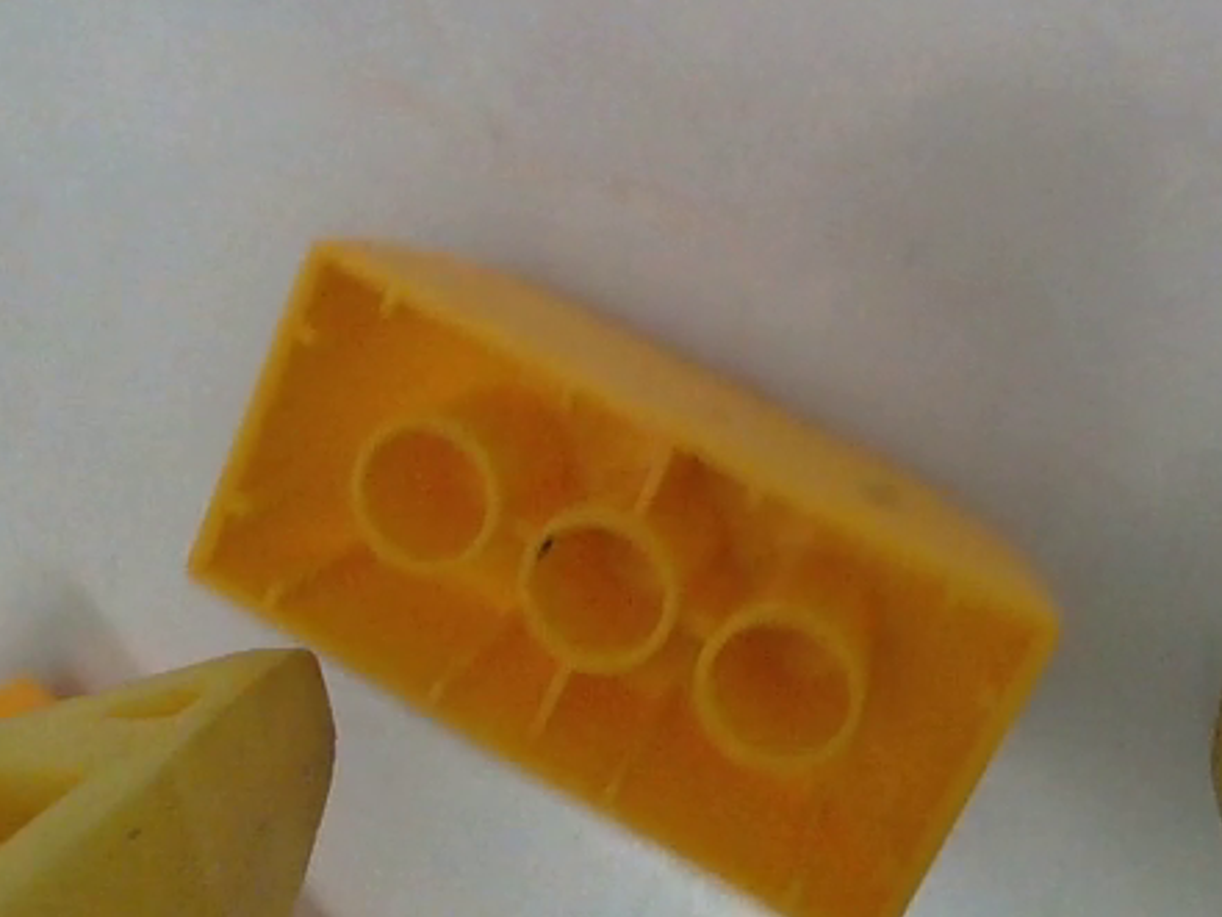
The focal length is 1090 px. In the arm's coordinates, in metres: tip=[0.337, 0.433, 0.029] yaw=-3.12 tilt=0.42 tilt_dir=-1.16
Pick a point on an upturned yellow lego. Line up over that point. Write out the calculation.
Upturned yellow lego: pixel (613, 583)
Where the gripper would land: (775, 707)
Error right in the picture ≈ -0.012 m
Error up in the picture ≈ 0.013 m
Picture right, in the arm's axes = (cos(yaw), sin(yaw)) = (cos(-3.12), sin(-3.12)) = (-1.000, -0.022)
Picture up, in the arm's axes = (-sin(yaw), cos(yaw)) = (0.022, -1.000)
Move = error right · picture right + error up · picture up = -0.012 · (-1.000, -0.022) + 0.013 · (0.022, -1.000) = (0.012, -0.013) m
New position = tip + move = (0.337, 0.433) + (0.012, -0.013) = (0.349, 0.420) m
Distance to move = √(0.012² + (-0.013)²) = 0.018 m
Already lined up (within 0.02 m)? 0.018 < 0.02, so yes
